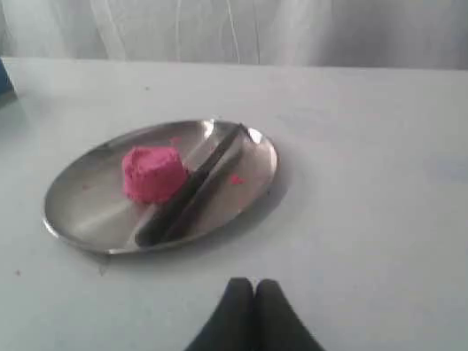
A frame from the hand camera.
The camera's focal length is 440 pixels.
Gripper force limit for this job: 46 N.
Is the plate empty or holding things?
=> Holding things
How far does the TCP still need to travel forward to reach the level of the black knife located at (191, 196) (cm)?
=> 32.5 centimeters
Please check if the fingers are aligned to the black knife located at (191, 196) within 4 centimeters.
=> No
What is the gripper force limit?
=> The gripper force limit is 46 N.
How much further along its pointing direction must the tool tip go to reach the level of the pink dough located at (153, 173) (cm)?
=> 32.2 centimeters
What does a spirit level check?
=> Whether a surface is level or plumb
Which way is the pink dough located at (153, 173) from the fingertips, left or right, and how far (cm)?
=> 9.5 centimeters to the left
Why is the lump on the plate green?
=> The lump on the plate is pink, not green.
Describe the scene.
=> A shiny metal plate sits on a pale surface, holding a pink lump and a long black object. A few small pink bits are scattered on the plate. The dark tip of the gripper shows at the bottom edge.
